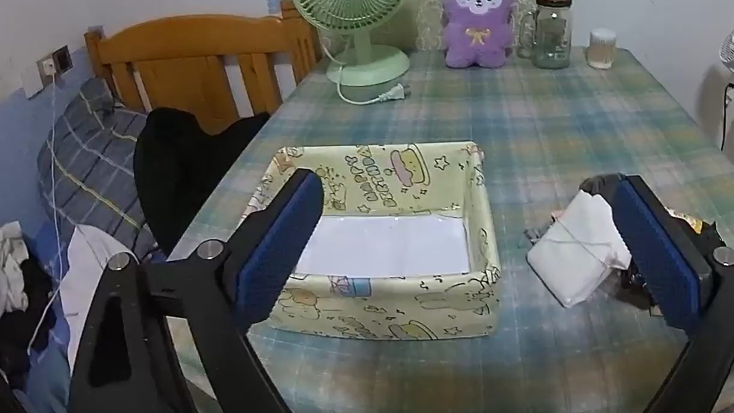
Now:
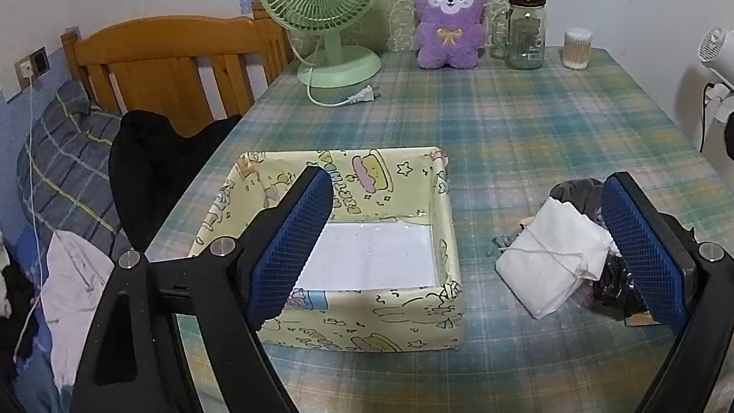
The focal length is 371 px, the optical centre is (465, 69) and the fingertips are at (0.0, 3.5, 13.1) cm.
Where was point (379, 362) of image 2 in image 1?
[413, 350]
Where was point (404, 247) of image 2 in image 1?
[438, 240]
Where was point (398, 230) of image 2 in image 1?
[432, 223]
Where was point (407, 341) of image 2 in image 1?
[444, 328]
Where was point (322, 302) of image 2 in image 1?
[366, 289]
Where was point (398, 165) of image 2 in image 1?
[435, 159]
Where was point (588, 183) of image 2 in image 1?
[616, 178]
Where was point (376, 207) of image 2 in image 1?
[412, 200]
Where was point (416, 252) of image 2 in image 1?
[451, 244]
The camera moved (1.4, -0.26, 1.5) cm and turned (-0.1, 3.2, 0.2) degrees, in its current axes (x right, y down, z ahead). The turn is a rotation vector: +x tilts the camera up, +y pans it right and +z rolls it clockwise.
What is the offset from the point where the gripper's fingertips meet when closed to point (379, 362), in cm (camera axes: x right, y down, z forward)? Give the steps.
Same point in image 1: (413, 350)
Lens distortion: too large to triangulate
Depth by eye: about 21.3 cm
Right of the camera: about -6.7 cm
Down from the camera: about 22.7 cm
Offset = (right, down, depth) - fingertips = (-6.7, 22.7, 21.3) - (0.0, 3.5, 13.1) = (-6.7, 19.2, 8.2) cm
Between the fingers? no
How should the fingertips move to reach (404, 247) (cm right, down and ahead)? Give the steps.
Same point in image 1: (438, 240)
Lens distortion: too large to triangulate
Depth by eye: about 31.7 cm
Right of the camera: about -5.8 cm
Down from the camera: about 16.9 cm
Offset = (right, down, depth) - fingertips = (-5.8, 16.9, 31.7) - (0.0, 3.5, 13.1) = (-5.8, 13.4, 18.6) cm
Between the fingers? no
